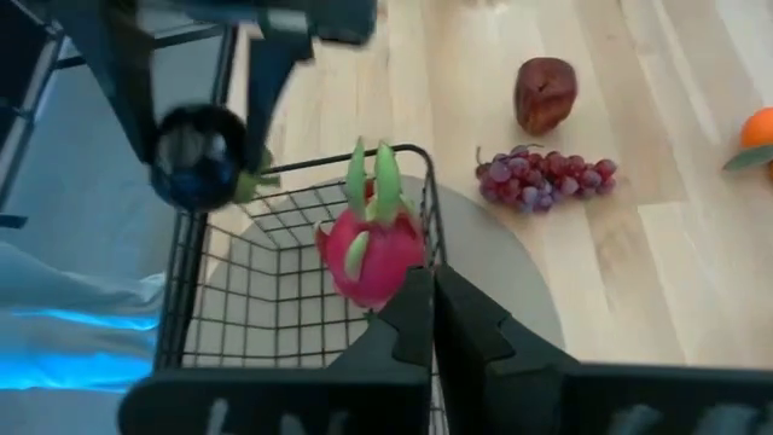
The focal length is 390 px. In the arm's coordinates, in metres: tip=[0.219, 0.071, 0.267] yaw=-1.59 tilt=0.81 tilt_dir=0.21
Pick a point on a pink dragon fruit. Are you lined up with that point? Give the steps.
Pink dragon fruit: pixel (372, 255)
Spot straight below the gripper: (464, 357)
Error right in the picture ≈ -0.063 m
Error up in the picture ≈ 0.072 m
Picture right, in the arm's axes = (cos(yaw), sin(yaw)) = (cos(-1.59), sin(-1.59)) = (-0.019, -1.000)
Picture up, in the arm's axes = (-sin(yaw), cos(yaw)) = (1.000, -0.019)
Move = error right · picture right + error up · picture up = -0.063 · (-0.019, -1.000) + 0.072 · (1.000, -0.019) = (0.073, 0.062) m
Target = tip + move = (0.219, 0.071) + (0.073, 0.062) = (0.292, 0.133) m
Length of the move = √(0.073² + 0.062²) = 0.096 m
Lined up (within 0.02 m)? 0.096 ≥ 0.02, so no
